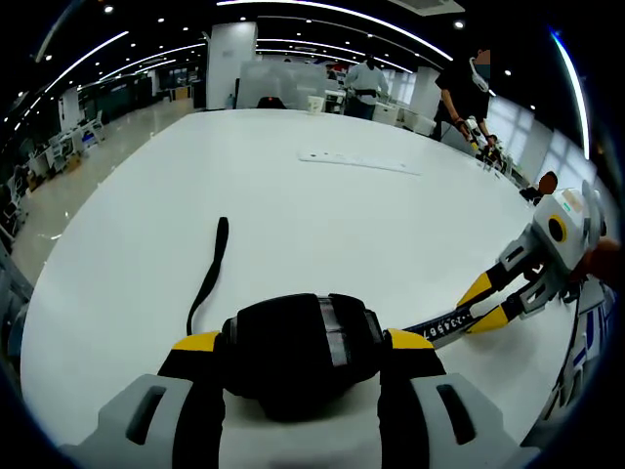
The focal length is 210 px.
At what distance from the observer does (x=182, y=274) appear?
17.8 cm

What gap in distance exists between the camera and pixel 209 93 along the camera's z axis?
3870mm

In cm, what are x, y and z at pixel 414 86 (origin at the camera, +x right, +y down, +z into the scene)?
(307.1, -436.1, 412.6)

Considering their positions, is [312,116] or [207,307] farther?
[312,116]

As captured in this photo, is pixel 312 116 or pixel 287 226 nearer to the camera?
pixel 287 226

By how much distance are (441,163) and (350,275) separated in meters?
0.675

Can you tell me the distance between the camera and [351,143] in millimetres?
530

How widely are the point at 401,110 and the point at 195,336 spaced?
6063 mm

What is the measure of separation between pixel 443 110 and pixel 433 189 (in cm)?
120.0

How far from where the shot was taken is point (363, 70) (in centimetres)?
211.9

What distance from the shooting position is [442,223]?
307 mm

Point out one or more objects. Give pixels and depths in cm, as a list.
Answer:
- black tape measure case [298, 366]: 6.8 cm

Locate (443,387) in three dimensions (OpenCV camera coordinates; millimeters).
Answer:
(51, 56, 49)

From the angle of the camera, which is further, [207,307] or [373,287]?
[373,287]

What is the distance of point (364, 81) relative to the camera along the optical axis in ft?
7.269

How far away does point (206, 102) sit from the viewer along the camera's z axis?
4029mm

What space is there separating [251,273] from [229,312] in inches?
1.80

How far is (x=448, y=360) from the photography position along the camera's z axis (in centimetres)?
14.0
